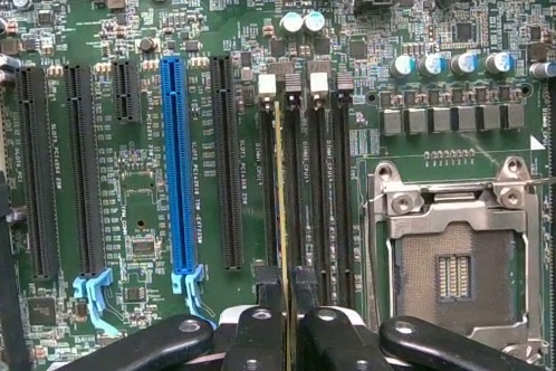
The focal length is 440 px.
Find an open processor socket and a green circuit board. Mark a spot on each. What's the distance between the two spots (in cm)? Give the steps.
Open processor socket: at (458, 272), depth: about 18.9 cm
Green circuit board: at (139, 188), depth: about 19.0 cm
Offset across the image: about 14.3 cm
Depth offset = 19.0 - 18.9 = 0.1 cm
Distance = sqrt(offset across the image^2 + depth offset^2) = sqrt(14.3^2 + 0.1^2) = 14.3 cm
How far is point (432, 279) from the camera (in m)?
0.188
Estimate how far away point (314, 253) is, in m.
0.189
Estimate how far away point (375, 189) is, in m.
0.188
